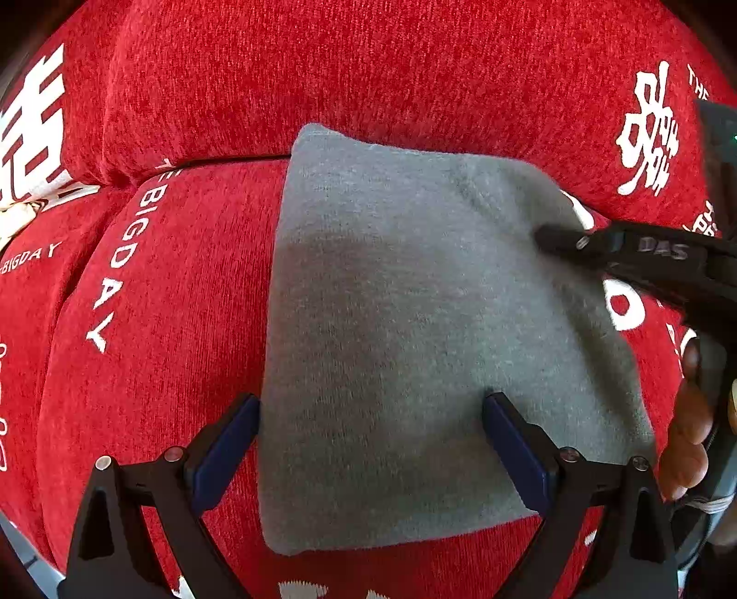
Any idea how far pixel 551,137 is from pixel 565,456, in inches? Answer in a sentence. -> The distance separating pixel 551,137 and pixel 565,456 is roughly 11.0 in.
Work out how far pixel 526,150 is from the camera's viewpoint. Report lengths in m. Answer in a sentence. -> Pixel 526,150 has a depth from the camera of 0.220 m.
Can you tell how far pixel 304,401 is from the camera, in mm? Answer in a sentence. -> Pixel 304,401 has a depth from the camera of 114 mm.
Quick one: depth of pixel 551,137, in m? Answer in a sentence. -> The depth of pixel 551,137 is 0.197 m.
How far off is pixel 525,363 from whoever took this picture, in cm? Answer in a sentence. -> Pixel 525,363 sits 13.4 cm from the camera.
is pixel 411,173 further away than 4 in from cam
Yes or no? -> Yes.
